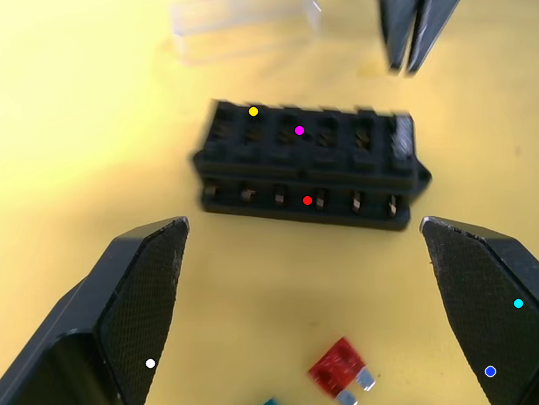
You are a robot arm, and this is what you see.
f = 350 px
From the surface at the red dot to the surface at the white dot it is 0.101 m.
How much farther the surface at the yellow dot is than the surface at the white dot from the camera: 0.083 m.
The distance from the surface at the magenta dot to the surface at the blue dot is 0.112 m.
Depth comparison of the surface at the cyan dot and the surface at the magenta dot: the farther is the surface at the magenta dot.
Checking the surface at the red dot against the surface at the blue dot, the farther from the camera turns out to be the surface at the red dot.
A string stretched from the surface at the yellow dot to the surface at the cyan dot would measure 0.125 m.
